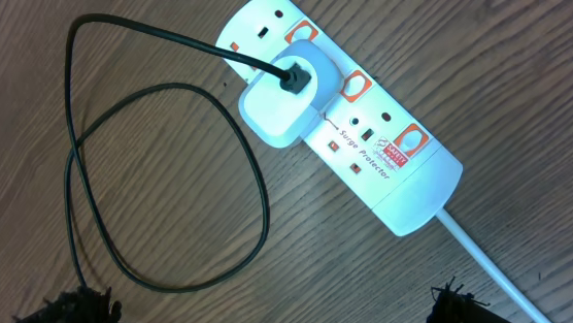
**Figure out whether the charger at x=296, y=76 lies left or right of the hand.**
right

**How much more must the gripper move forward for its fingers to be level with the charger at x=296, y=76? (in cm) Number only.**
14.1

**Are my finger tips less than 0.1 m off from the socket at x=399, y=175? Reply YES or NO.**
NO.

